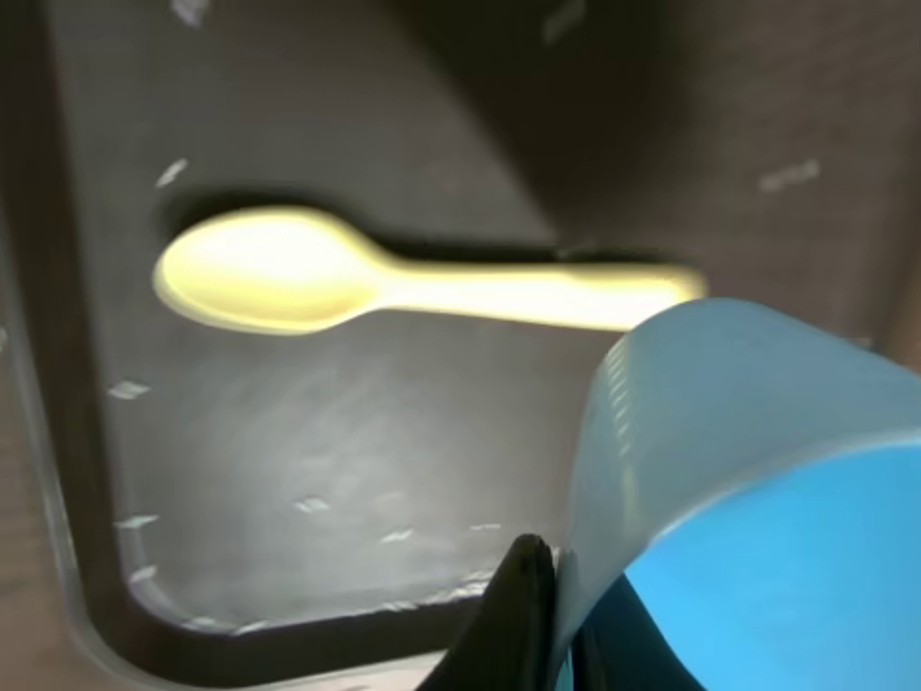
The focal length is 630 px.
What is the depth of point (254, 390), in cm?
18.7
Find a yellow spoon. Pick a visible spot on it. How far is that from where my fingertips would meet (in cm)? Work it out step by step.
Where the fingertips would meet: at (545, 567), depth: about 9.5 cm
Yellow spoon: at (271, 269), depth: about 16.7 cm
Forward = object depth - fingertip depth = 16.7 - 9.5 = 7.2 cm
Right of the fingertips: about -7.4 cm
Down from the fingertips: about -5.4 cm
Distance = sqrt(forward^2 + right^2 + down^2) = sqrt(7.2^2 + (-7.4)^2 + (-5.4)^2) = 11.7 cm
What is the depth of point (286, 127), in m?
0.16
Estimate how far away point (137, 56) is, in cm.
14.6
